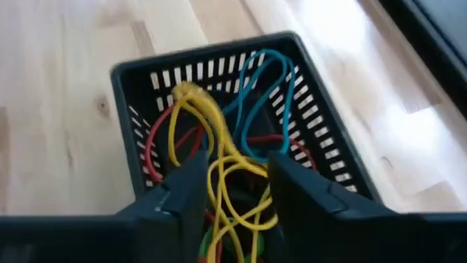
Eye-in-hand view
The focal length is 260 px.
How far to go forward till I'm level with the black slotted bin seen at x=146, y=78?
4.6 centimetres
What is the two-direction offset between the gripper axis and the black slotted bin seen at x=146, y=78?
left by 5.1 centimetres / up by 2.7 centimetres
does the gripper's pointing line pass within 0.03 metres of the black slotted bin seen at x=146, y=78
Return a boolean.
false
